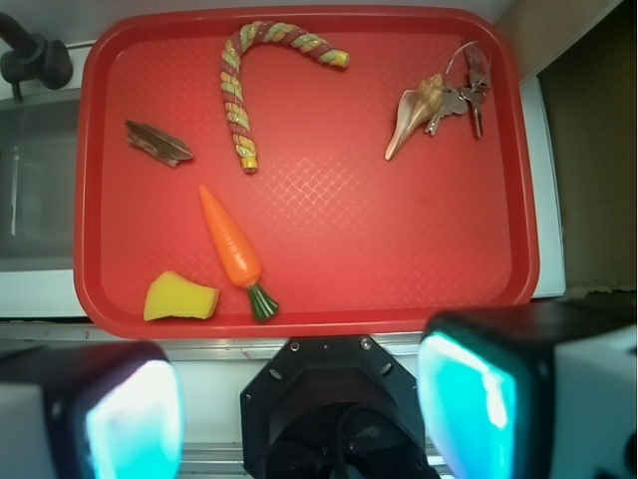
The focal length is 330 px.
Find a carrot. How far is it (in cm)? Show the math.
Location: (240, 261)
Opposite edges: (208, 189), (265, 319)
Apparent size = √((265 - 208)² + (319 - 189)²) = 142 px
Real size ≈ 12.1 cm
Distance from the camera = focal length × real size / apparent size = 330 × 12.1 / 142 = 28.1 cm
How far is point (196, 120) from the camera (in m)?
0.29
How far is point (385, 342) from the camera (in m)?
0.28
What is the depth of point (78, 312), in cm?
28.1
